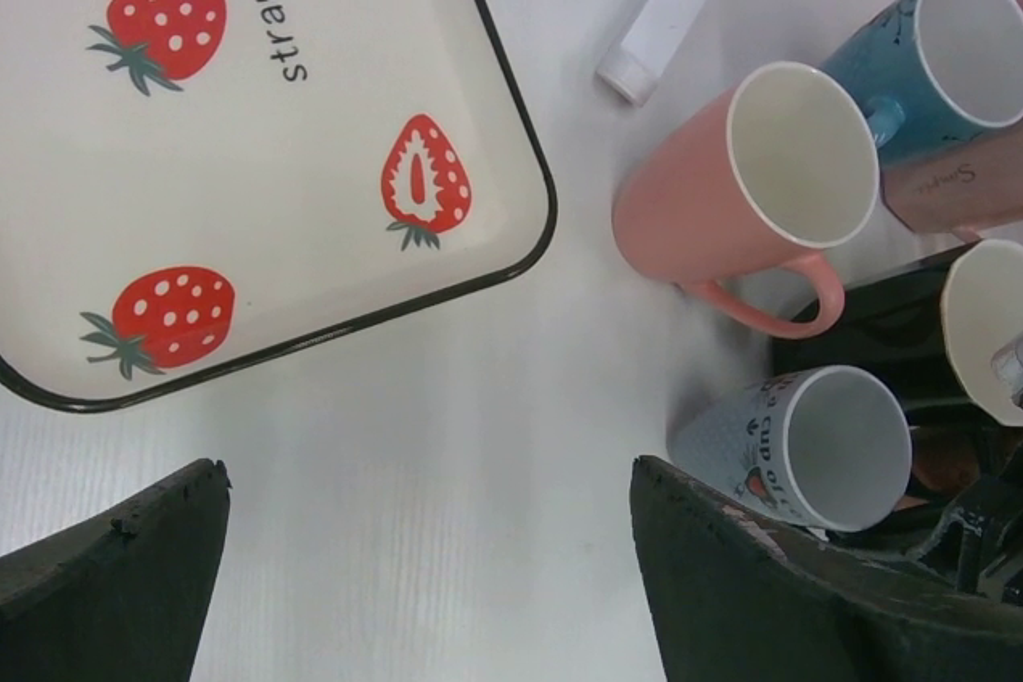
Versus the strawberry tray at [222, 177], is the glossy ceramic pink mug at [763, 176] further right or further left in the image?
right
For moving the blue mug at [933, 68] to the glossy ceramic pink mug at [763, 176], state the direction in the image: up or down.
down
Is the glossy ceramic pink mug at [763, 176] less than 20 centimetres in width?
yes
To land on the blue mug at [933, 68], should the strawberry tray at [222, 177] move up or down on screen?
up
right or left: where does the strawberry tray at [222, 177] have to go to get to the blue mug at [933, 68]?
right
